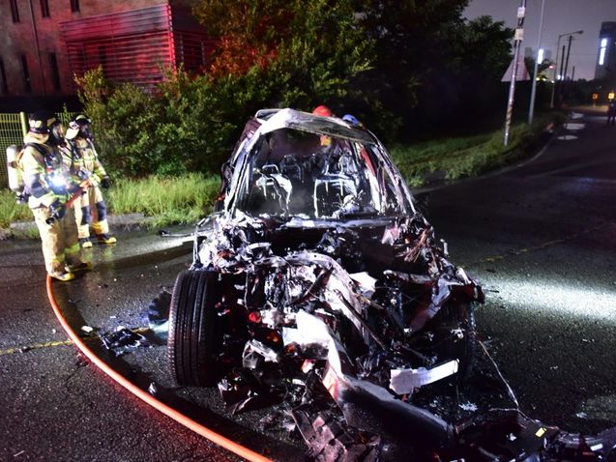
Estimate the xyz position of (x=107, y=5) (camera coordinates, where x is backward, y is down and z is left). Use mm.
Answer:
(-17188, -8056, 7141)

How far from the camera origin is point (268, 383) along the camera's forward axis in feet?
10.9

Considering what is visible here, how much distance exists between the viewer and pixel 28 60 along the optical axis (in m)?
22.1

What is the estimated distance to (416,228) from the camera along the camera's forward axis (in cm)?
377

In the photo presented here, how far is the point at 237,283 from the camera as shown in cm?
333

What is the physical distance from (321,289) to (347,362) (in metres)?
0.51

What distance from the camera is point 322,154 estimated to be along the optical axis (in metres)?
5.57

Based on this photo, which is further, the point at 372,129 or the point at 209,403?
the point at 372,129

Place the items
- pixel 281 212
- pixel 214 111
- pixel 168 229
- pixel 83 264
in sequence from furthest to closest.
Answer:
pixel 214 111
pixel 168 229
pixel 83 264
pixel 281 212

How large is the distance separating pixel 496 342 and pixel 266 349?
206 centimetres

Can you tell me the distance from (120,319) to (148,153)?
6.05 metres

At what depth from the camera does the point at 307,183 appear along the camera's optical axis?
534 cm

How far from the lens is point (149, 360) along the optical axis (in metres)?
3.73

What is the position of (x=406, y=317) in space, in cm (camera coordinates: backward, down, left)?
(-309, 55, -63)

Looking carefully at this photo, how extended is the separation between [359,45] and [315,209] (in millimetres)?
9058

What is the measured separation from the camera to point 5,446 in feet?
9.16

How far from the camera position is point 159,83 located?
33.3ft

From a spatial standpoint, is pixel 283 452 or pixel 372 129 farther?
pixel 372 129

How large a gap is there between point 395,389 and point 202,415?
1271 millimetres

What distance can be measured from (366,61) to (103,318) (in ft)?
34.7

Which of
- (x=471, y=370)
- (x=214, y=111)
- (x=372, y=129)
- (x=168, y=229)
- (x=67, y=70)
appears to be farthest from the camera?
(x=67, y=70)

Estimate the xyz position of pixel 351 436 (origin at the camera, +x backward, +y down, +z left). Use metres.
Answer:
(-2.64, 1.13, -0.24)

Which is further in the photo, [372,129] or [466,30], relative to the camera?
[466,30]
